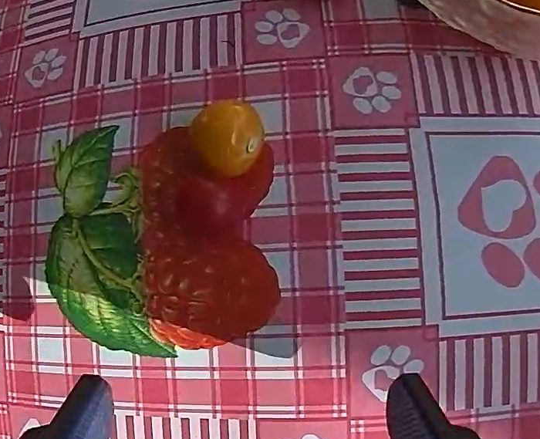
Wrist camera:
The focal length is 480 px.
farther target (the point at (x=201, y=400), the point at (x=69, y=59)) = the point at (x=69, y=59)
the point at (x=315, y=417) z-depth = 14.4 cm
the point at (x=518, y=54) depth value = 14.1 cm
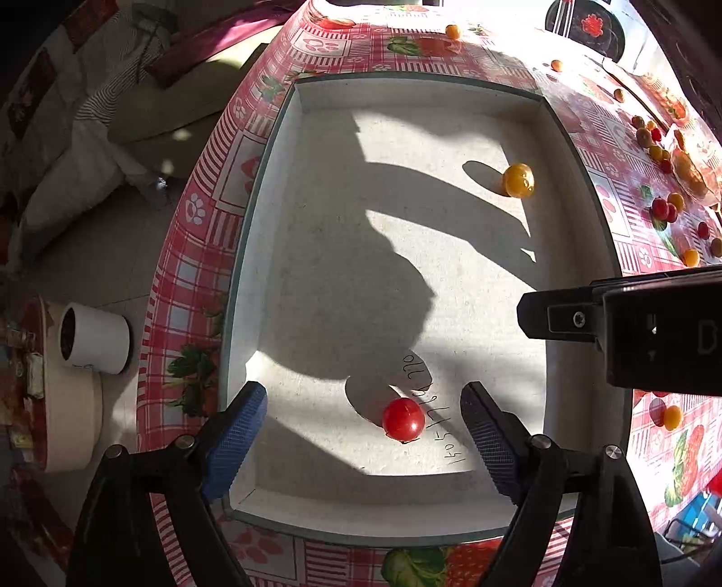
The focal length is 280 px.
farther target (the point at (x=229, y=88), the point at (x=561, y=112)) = the point at (x=229, y=88)
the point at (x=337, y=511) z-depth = 11.8 cm
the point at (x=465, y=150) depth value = 17.2 cm
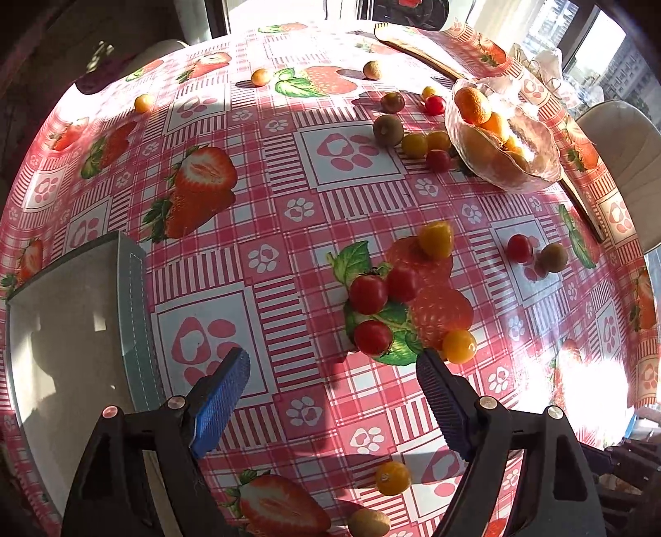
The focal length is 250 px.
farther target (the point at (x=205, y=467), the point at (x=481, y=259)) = the point at (x=481, y=259)
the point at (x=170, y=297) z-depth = 14.4 cm
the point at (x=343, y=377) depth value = 13.9 cm
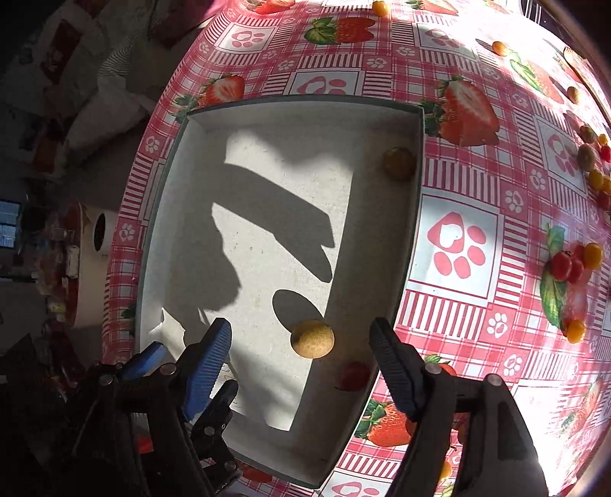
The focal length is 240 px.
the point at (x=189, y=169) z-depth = 21.1 cm
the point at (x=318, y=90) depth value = 18.0 cm
